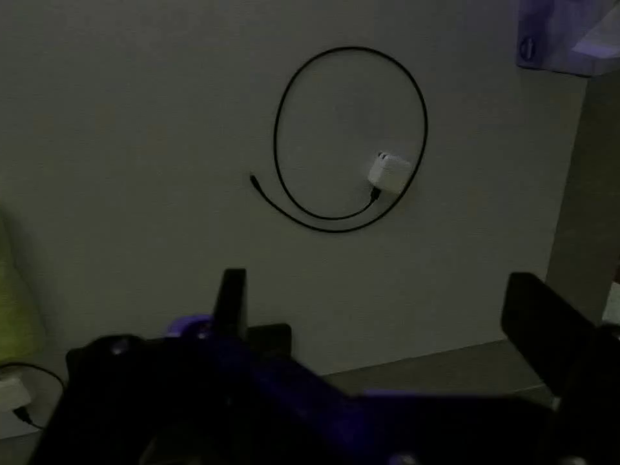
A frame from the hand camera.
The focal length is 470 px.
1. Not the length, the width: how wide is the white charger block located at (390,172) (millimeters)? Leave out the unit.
53
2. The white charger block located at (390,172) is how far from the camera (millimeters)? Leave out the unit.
634
